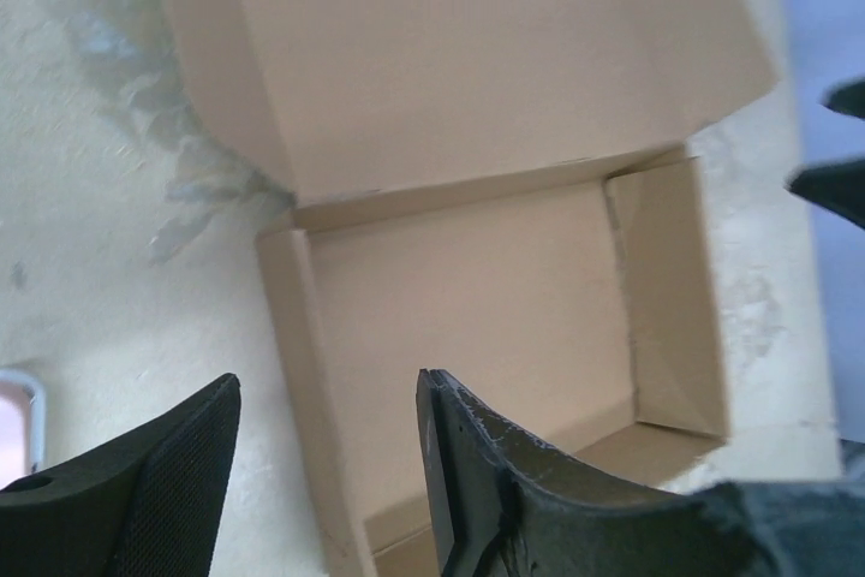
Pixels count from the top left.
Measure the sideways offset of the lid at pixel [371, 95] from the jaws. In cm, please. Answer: right by 1.1
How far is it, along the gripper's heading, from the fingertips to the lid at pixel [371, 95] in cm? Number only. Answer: 13.8
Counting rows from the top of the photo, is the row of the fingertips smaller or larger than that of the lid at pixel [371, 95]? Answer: larger
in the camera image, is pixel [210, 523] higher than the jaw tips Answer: no
